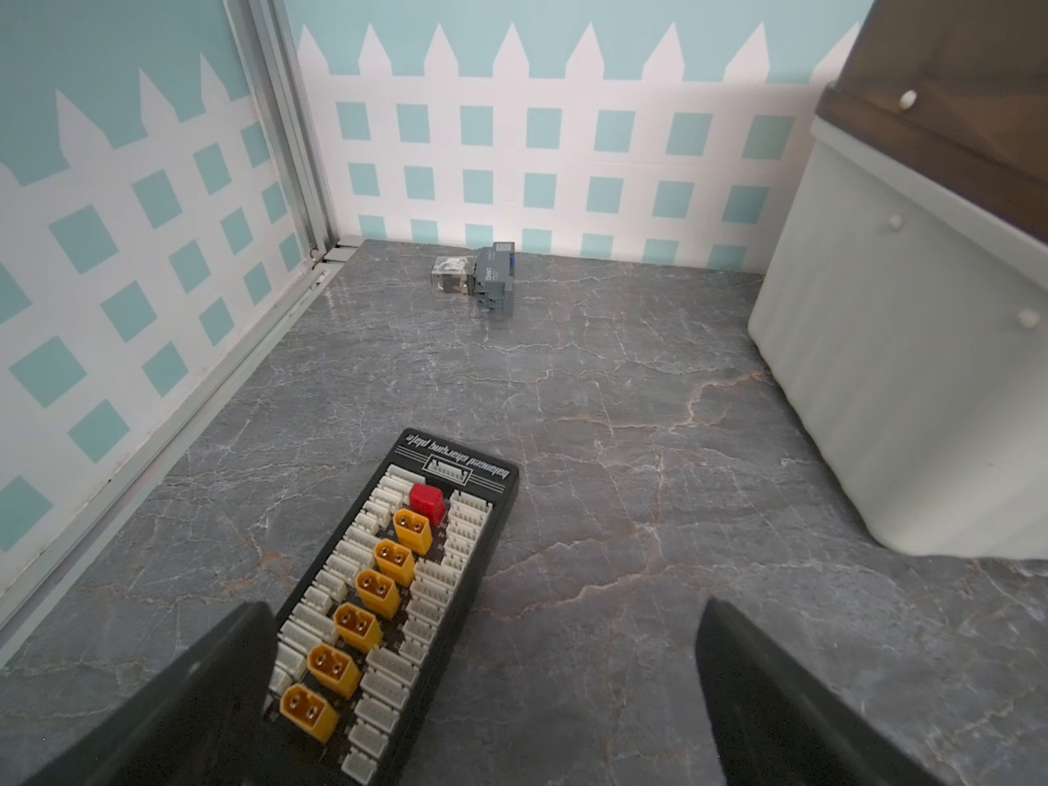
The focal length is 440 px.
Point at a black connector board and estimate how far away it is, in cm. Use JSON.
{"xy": [475, 479], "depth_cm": 21.7}
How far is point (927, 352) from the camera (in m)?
0.169
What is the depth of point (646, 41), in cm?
33.3
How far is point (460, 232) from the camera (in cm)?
46.1
